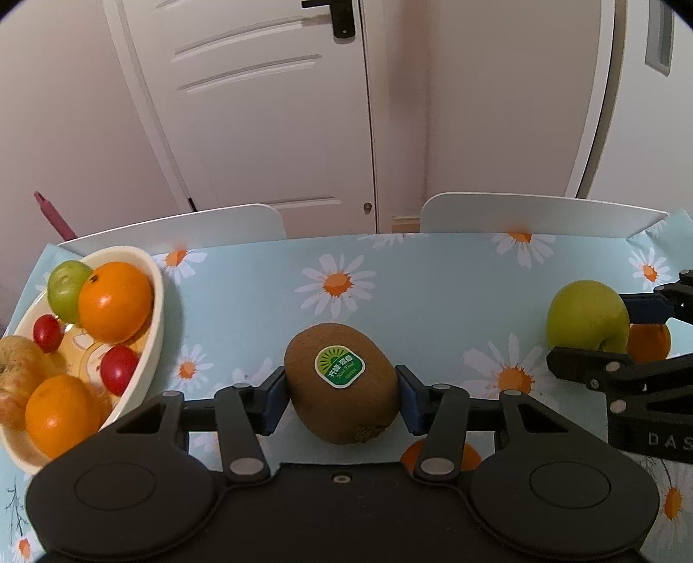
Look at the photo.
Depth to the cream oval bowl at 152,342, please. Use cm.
I'd estimate 16.4 centimeters.
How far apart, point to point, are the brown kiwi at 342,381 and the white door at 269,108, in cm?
Estimated: 108.3 centimeters.
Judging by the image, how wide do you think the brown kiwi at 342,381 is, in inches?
About 1.8 inches across.
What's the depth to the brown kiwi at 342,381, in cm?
Roughly 12.6 centimeters.
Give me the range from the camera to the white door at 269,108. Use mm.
I'd estimate 934 millimeters.
